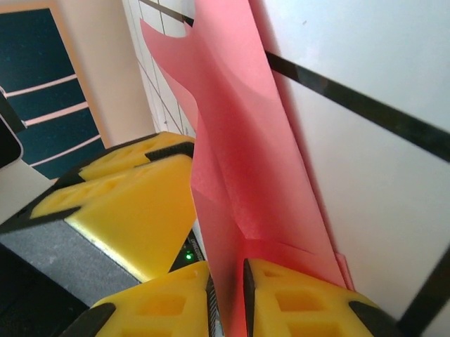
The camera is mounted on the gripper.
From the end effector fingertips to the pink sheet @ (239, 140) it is 4.5 cm.
